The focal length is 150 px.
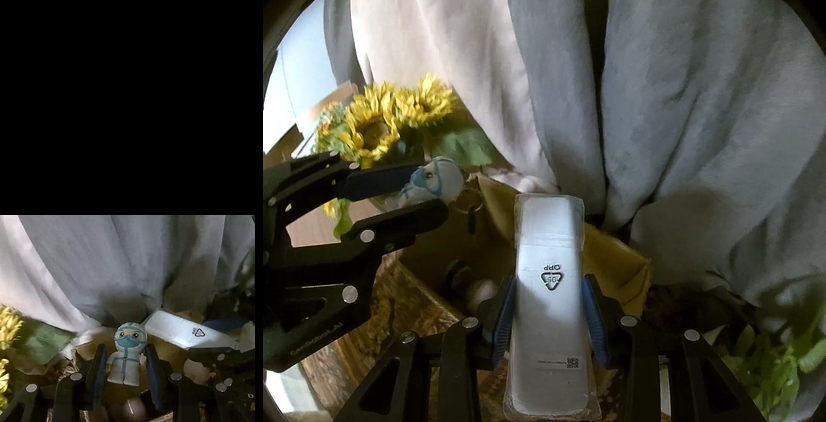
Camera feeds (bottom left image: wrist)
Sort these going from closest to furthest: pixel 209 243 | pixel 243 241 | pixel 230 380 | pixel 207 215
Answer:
pixel 230 380, pixel 207 215, pixel 209 243, pixel 243 241

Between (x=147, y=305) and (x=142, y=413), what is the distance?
22.1cm

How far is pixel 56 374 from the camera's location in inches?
13.58

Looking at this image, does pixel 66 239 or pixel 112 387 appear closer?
pixel 66 239

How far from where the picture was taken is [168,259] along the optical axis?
0.247 m

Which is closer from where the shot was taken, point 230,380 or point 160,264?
point 230,380

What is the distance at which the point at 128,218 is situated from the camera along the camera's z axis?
0.554ft

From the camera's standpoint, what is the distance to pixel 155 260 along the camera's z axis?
23.5 centimetres

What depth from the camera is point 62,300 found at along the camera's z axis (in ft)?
0.994

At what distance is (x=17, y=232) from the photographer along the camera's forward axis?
0.180m

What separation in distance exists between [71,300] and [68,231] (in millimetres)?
190

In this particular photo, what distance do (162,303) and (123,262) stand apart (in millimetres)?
154

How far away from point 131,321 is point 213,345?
0.192 metres

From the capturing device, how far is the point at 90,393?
7.1cm

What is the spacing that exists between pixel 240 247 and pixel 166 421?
401 mm

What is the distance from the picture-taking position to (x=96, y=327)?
1.254 ft

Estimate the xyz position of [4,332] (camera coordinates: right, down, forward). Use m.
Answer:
(-0.160, 0.021, 0.151)

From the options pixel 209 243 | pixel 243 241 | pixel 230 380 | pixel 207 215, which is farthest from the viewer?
pixel 243 241

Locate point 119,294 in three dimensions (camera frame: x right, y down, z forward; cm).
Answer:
(-1.3, -3.9, 24.6)

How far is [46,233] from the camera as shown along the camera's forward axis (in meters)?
0.165

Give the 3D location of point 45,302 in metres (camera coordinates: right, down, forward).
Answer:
(-0.147, -0.026, 0.245)

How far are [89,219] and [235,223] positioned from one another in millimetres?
284

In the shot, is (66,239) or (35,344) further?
(35,344)
